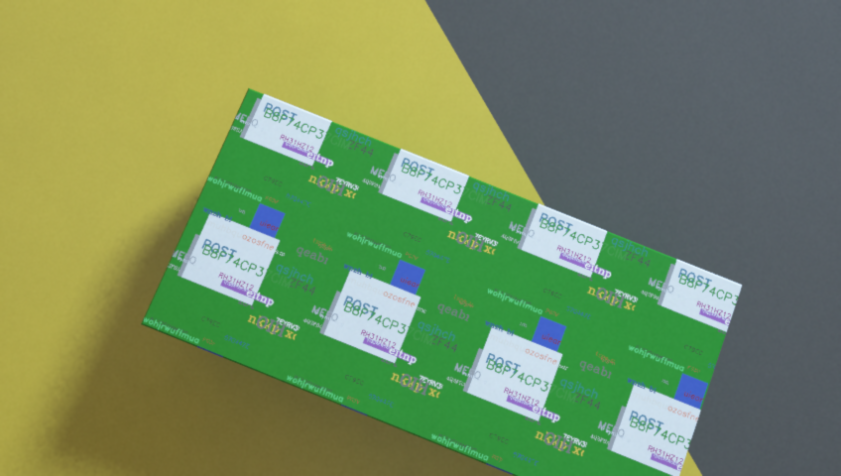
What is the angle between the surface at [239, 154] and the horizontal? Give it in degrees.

0 degrees

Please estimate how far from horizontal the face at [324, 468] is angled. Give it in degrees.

0 degrees

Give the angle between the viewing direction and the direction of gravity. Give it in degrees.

7 degrees

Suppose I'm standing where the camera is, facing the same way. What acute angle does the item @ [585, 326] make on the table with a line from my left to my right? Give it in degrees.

22 degrees

